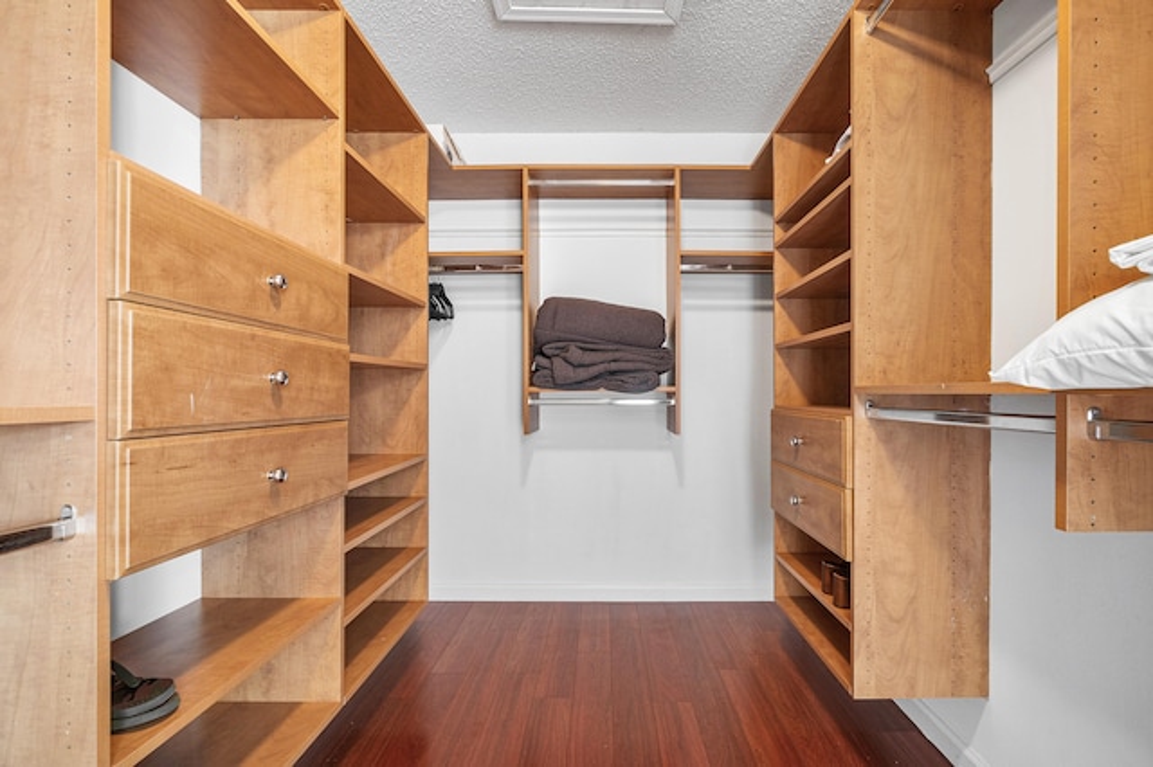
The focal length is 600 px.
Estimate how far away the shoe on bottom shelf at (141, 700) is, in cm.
94.3
